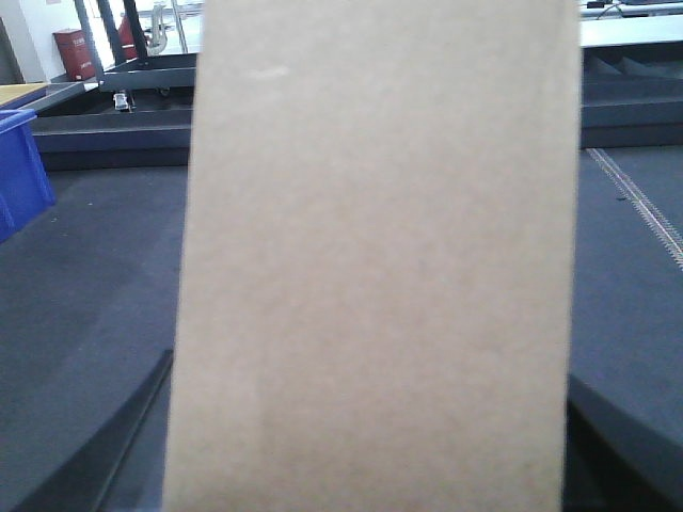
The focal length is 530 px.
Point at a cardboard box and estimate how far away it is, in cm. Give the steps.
Position in the image: (374, 277)
Endpoints: (184, 247), (572, 265)
Apparent size = sqrt((572 - 184)^2 + (265 - 247)^2) = 388 px
Actual size ≈ 5.6 cm
Distance from the camera = focal length * actual size / apparent size = 530 * 5.6 / 388 = 7.6 cm
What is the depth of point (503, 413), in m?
0.075
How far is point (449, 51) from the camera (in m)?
0.076
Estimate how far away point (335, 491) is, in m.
0.076
